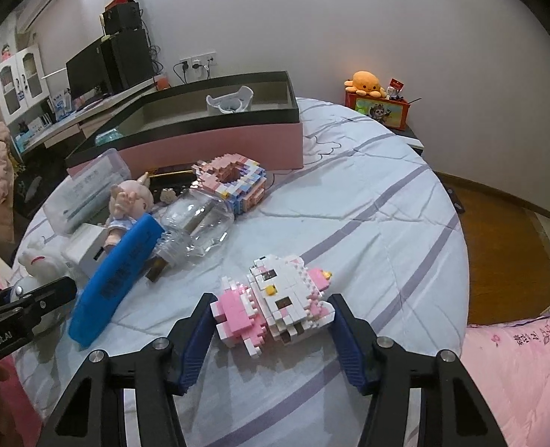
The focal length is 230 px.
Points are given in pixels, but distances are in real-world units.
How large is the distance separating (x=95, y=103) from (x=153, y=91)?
0.38m

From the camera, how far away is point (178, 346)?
6.8 cm

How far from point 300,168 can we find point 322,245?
0.304ft

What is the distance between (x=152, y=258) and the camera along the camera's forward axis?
14.0 centimetres

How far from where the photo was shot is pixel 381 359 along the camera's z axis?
0.06m

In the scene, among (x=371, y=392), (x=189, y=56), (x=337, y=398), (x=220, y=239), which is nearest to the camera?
(x=371, y=392)

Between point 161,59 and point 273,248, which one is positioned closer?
point 273,248

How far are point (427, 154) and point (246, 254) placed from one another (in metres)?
1.61

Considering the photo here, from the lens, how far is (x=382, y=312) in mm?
110

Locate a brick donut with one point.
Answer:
(234, 183)

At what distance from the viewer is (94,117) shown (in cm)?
83.1

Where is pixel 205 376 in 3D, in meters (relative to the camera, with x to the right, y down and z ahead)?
(-0.035, 0.075, 0.092)

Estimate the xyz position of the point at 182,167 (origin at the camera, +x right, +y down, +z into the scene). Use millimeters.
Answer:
(-87, -54, 202)

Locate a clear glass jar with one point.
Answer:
(197, 224)

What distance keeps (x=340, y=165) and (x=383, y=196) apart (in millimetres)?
54

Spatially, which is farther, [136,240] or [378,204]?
[378,204]

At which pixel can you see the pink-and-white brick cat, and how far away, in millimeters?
[275,299], 96 millimeters

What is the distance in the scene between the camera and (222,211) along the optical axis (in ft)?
0.55

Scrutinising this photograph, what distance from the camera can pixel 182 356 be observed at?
2.50 inches

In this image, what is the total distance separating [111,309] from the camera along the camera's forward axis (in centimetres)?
11.5
